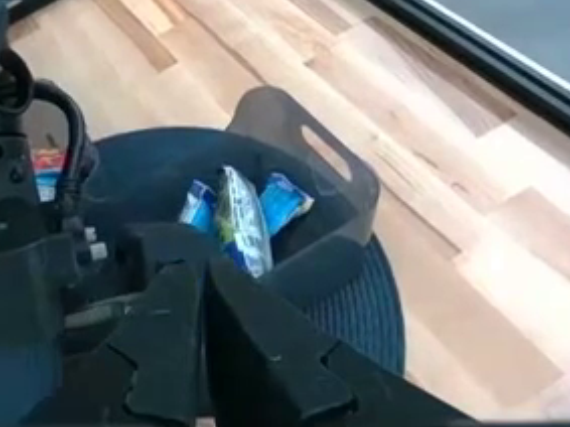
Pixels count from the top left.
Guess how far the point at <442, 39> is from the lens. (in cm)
60.3 cm
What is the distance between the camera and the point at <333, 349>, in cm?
7.6 cm
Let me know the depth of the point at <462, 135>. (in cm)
54.8 cm
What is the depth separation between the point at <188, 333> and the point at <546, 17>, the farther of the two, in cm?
178.0 cm
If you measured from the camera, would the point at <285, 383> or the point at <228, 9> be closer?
the point at <285, 383>
